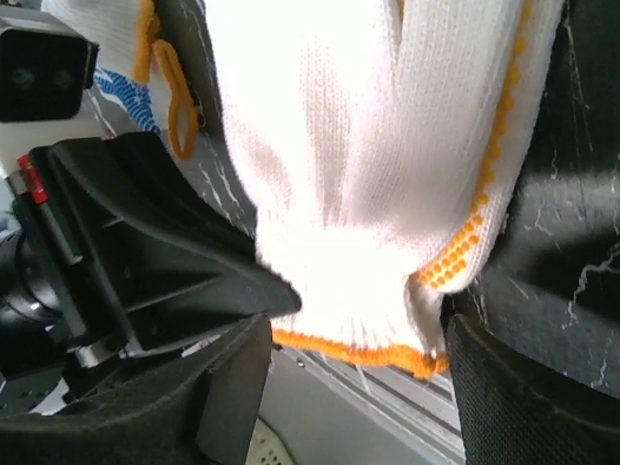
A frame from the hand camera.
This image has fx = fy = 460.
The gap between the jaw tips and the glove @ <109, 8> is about 8.8 inches.
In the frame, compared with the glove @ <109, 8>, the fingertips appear lower.
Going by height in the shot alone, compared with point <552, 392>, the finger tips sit higher.
